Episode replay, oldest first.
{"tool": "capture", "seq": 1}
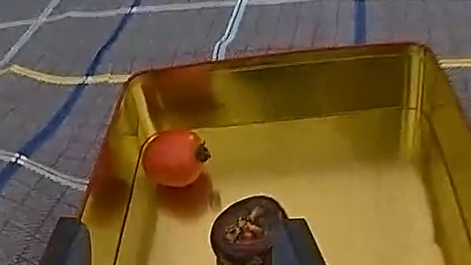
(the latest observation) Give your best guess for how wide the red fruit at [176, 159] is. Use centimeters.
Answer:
3.7
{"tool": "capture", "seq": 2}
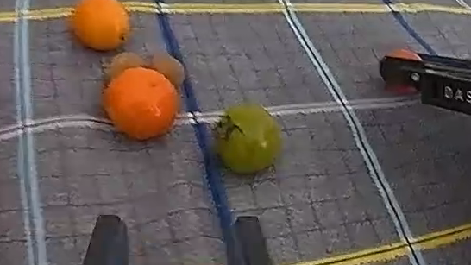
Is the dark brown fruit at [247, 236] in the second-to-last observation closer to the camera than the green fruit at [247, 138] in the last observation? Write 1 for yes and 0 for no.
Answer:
1
